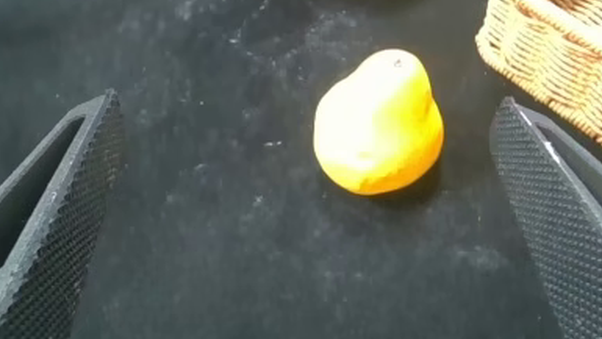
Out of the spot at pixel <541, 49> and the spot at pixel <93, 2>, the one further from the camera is the spot at pixel <93, 2>.
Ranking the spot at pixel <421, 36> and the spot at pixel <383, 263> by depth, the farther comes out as the spot at pixel <421, 36>.
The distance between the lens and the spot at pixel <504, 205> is 29.2cm.
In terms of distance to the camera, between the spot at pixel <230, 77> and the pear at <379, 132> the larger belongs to the spot at pixel <230, 77>.
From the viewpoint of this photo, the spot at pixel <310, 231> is 30.4cm away.
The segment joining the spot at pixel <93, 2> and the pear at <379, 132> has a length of 31.7cm.
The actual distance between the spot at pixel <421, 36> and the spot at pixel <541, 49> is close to 8.8cm.
